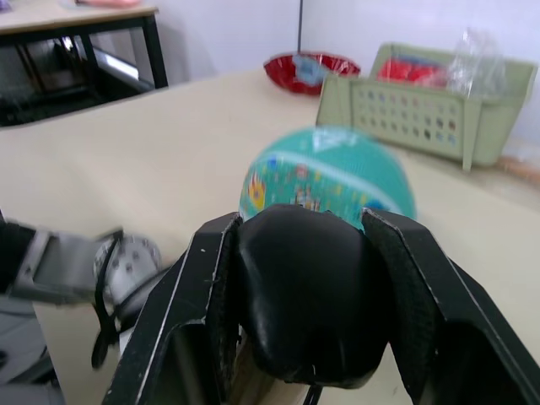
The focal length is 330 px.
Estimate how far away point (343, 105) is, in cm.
58.4
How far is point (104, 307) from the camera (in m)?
0.273
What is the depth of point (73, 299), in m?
0.289
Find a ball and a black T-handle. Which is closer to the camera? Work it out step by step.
Ball: at (329, 173), depth ≈ 27.5 cm
Black T-handle: at (308, 295), depth ≈ 6.6 cm
Comparison: 6.6 < 27.5
Closer: black T-handle
